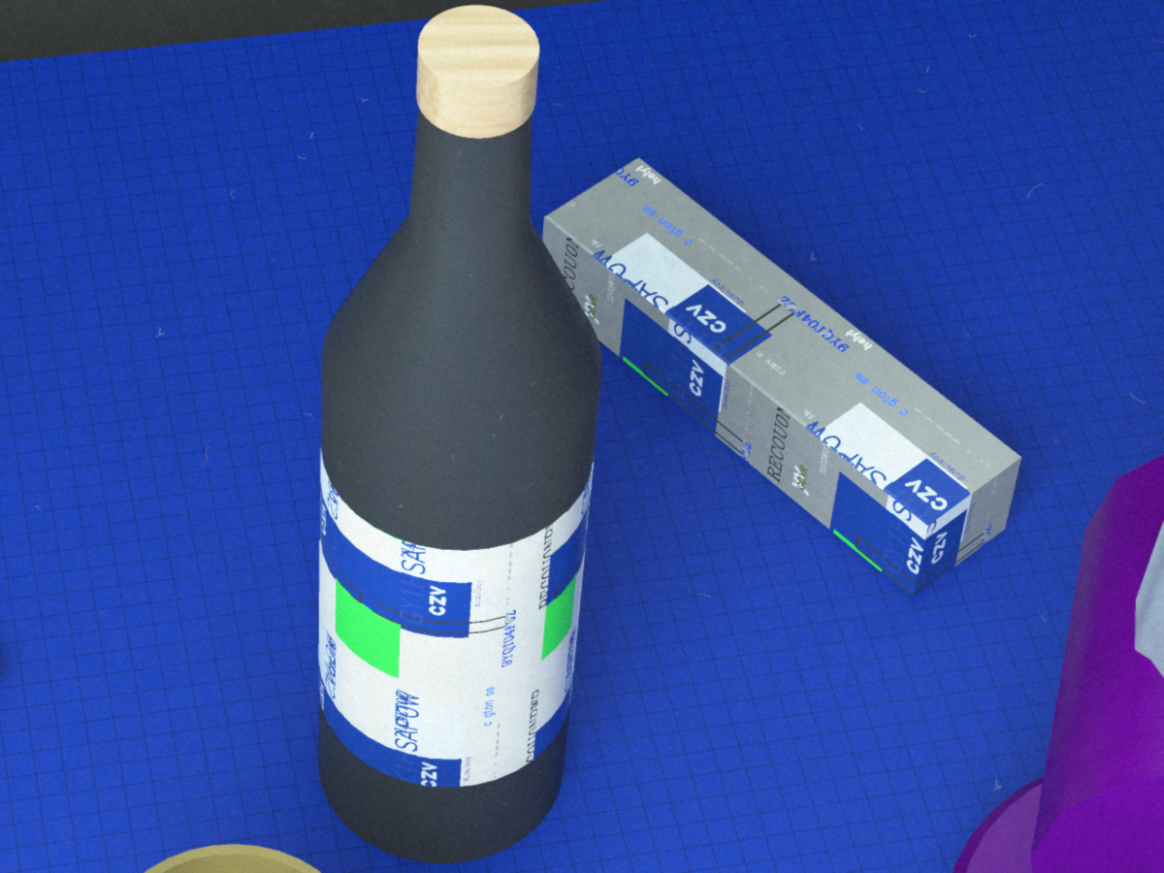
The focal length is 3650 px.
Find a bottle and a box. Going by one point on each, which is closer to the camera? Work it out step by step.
Bottle: pixel (455, 480), depth ~ 97.1 cm
Box: pixel (782, 377), depth ~ 119.3 cm
Comparison: 97.1 < 119.3
Closer to the camera: bottle
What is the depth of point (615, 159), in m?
1.309
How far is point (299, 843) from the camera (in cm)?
110.8
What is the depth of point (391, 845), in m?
1.104
